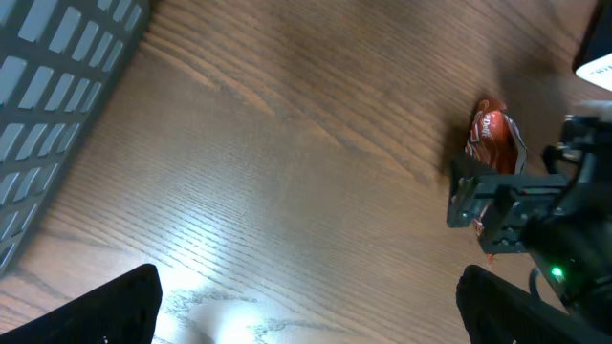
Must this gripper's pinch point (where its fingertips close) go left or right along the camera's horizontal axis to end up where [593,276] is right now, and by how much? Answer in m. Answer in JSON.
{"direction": "right", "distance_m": 0.178}

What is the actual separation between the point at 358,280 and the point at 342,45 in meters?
0.248

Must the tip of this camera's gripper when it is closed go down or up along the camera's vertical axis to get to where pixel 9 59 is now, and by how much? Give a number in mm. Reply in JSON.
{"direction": "up", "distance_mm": 88}

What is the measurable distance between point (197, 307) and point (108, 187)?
14.9 cm

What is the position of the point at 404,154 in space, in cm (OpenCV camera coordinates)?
(10.3, -1.9, 33.2)

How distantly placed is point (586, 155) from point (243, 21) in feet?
0.973

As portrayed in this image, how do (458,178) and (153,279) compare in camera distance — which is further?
(458,178)

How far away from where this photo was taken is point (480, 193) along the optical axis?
241mm

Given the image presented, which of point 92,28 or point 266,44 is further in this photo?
point 266,44

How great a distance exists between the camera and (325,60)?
0.313 metres

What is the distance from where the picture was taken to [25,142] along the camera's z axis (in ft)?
0.630

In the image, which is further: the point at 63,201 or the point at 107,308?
the point at 63,201

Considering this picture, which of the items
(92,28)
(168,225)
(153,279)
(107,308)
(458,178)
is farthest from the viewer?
(168,225)

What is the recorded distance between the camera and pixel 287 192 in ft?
1.050

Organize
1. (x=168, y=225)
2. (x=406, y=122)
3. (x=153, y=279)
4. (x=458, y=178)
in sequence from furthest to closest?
(x=406, y=122) > (x=168, y=225) > (x=458, y=178) > (x=153, y=279)

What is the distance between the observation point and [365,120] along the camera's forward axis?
323 millimetres

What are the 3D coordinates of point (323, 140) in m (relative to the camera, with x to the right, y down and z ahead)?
(0.016, -0.032, 0.320)

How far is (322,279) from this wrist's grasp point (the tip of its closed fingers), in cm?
25.2

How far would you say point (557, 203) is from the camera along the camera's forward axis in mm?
221

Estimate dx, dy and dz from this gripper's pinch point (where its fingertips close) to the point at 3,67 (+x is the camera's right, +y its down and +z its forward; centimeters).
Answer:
(-14.4, -8.4, 5.1)

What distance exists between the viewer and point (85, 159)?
11.56 inches

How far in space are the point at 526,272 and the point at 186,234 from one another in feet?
1.269

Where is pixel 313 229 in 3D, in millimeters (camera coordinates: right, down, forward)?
(5, 60, 327)

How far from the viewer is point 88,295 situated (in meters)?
0.071

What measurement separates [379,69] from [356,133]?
0.070 metres

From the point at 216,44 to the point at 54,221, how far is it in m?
0.231

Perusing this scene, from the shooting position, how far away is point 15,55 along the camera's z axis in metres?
0.150
